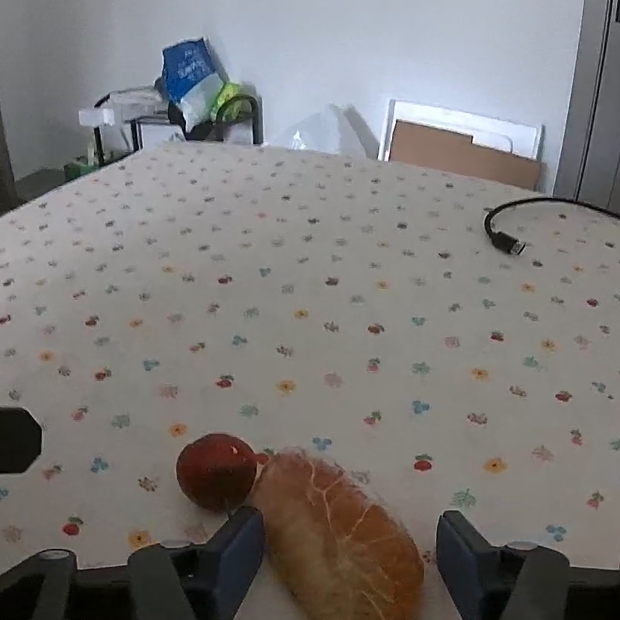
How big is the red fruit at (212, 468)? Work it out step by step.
Real size ~ 2.6 cm
Edge pixels: (180, 452), (251, 488)
Size in pixels = sqrt((251 - 180)**2 + (488 - 452)**2) = 80 px
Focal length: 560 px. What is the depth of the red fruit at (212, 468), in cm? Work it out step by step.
Distance from the camera = focal length * real size / size in pixels = 560 * 2.6 / 80 = 18.2 cm
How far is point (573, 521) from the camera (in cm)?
18.0
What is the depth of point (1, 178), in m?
2.22
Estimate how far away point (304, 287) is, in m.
0.29
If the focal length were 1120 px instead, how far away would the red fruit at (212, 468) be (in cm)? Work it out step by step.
Distance from the camera = focal length * real size / size in pixels = 1120 * 2.6 / 80 = 36.4 cm
